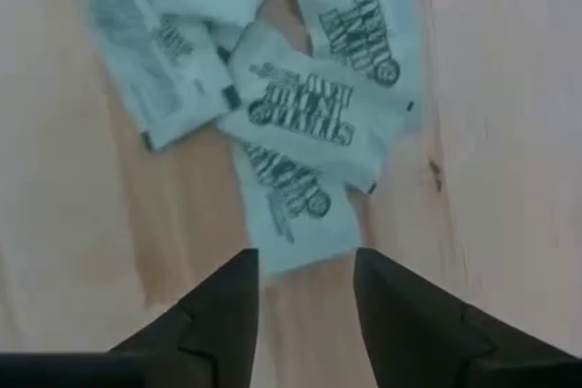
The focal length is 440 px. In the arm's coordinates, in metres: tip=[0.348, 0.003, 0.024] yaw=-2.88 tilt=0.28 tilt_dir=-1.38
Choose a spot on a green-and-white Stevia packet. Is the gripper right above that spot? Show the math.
Green-and-white Stevia packet: at (301, 220)
Spot straight below the gripper: (295, 236)
Gap right in the image ~ 0.002 m
Gap up in the image ~ 0.006 m
Image right, in the arm's axes = (cos(yaw), sin(yaw)) = (cos(-2.88), sin(-2.88)) = (-0.966, -0.259)
Image up, in the arm's axes = (-sin(yaw), cos(yaw)) = (0.259, -0.966)
Move = gap right * image right + gap up * image up = 0.002 * (-0.966, -0.259) + 0.006 * (0.259, -0.966) = (0.000, -0.006) m
Target = tip + move = (0.348, 0.003) + (0.000, -0.006) = (0.348, -0.003) m
Length of the move = sqrt(0.000**2 + (-0.006)**2) = 0.006 m
Lined up (within 0.02 m)? 0.006 < 0.02, so yes
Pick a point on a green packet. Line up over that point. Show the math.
Green packet: at (316, 114)
Spot straight below the gripper: (295, 236)
Gap right in the image ~ 0.006 m
Gap up in the image ~ 0.040 m
Image right, in the arm's axes = (cos(yaw), sin(yaw)) = (cos(-2.88), sin(-2.88)) = (-0.966, -0.259)
Image up, in the arm's axes = (-sin(yaw), cos(yaw)) = (0.259, -0.966)
Move = gap right * image right + gap up * image up = 0.006 * (-0.966, -0.259) + 0.040 * (0.259, -0.966) = (0.005, -0.040) m
Target = tip + move = (0.348, 0.003) + (0.005, -0.040) = (0.353, -0.037) m
Length of the move = sqrt(0.005**2 + (-0.040)**2) = 0.040 m
Lined up before the move (within 0.02 m)? 0.040 >= 0.02, so no
